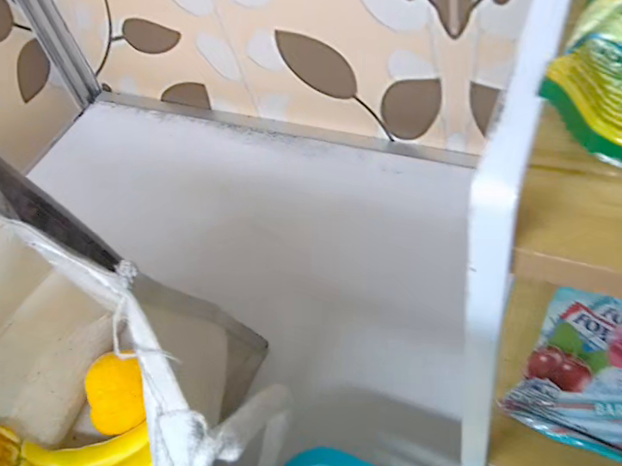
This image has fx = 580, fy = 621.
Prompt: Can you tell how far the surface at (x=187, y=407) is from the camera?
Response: Approx. 27.3 centimeters.

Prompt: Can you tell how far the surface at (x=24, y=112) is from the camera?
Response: Approx. 85.6 centimeters.

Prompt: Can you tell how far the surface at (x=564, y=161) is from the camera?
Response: Approx. 18.2 centimeters.

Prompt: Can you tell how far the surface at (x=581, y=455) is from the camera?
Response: Approx. 29.3 centimeters.

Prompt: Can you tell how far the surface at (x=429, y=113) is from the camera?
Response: Approx. 65.6 centimeters.

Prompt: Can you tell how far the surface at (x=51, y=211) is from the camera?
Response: Approx. 34.7 centimeters.

